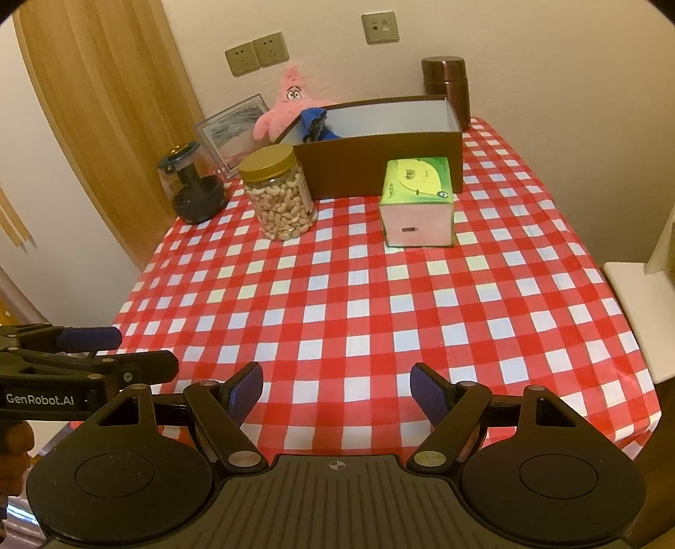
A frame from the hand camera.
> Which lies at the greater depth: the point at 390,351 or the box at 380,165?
The box at 380,165
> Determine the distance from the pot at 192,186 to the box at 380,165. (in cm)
38.0cm
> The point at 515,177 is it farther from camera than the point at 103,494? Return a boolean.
True
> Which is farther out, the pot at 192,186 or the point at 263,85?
The point at 263,85
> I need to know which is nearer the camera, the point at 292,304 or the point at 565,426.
The point at 565,426
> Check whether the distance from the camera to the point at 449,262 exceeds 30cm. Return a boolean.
True
